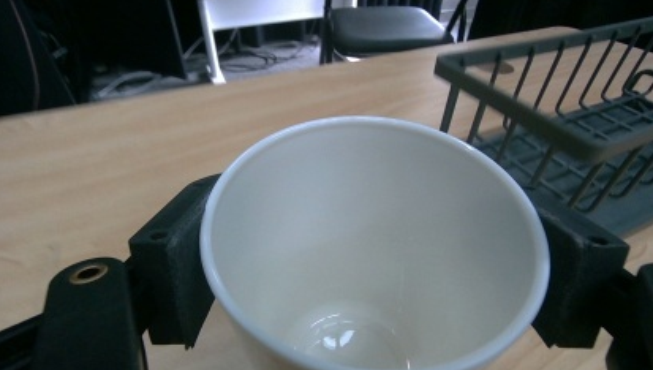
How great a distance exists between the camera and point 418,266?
10.3 centimetres

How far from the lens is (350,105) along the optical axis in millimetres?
353

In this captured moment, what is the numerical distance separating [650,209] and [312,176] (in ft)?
0.837

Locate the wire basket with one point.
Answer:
[560, 114]

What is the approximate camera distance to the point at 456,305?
0.090 meters

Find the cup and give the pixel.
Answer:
[370, 249]

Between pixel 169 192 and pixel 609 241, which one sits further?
pixel 169 192

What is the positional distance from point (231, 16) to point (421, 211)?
5.910ft

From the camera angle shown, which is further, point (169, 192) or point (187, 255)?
point (169, 192)

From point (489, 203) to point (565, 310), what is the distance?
0.085 ft

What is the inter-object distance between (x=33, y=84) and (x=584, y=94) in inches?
53.39

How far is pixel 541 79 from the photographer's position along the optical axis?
412mm

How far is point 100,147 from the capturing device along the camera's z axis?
28.6 centimetres

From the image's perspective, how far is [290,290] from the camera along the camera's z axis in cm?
11.1

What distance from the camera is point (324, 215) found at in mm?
103

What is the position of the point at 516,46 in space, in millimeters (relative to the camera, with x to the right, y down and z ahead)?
(110, -80, 198)

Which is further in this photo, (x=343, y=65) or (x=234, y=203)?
(x=343, y=65)

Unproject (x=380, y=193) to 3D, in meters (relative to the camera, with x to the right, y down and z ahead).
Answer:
(0.015, 0.002, 0.099)

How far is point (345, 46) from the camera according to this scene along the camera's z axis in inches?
39.71
